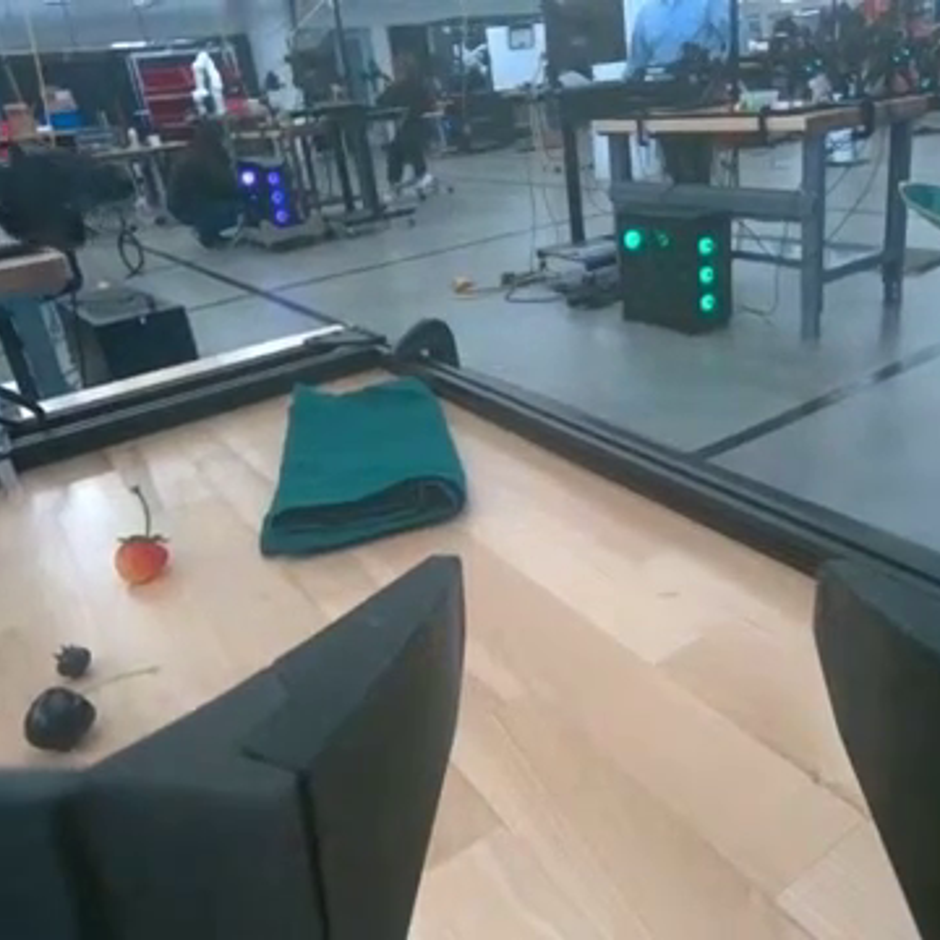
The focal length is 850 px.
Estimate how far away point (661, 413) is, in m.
2.707
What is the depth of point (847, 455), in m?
2.311
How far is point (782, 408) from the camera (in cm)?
264.8
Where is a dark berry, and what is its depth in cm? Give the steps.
Position in the image: (63, 714)
Edge pixels: (49, 751), (69, 689)
Apparent size = √((69 - 49)² + (751 - 689)²) = 65 px
True size ≈ 2.5 cm
Depth = focal length × true size / apparent size = 850 × 2.5 / 65 = 32.7 cm
